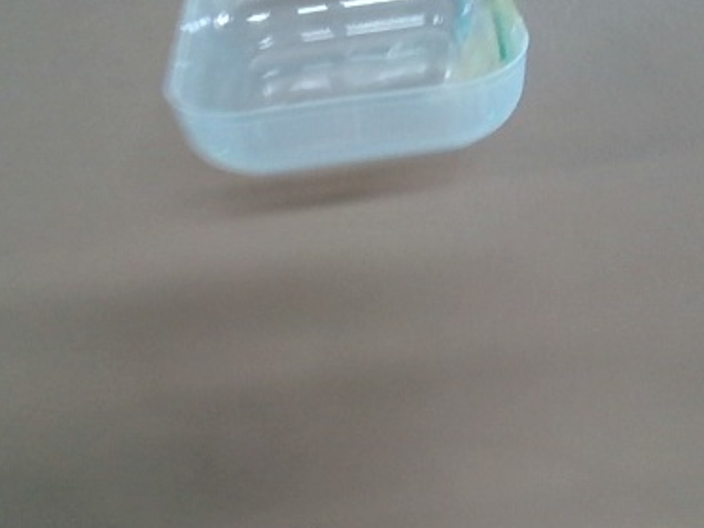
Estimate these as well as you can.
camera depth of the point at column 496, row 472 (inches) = 13.8
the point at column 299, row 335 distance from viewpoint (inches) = 13.2
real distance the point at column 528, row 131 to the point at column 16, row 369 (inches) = 10.1
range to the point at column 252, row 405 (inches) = 13.5
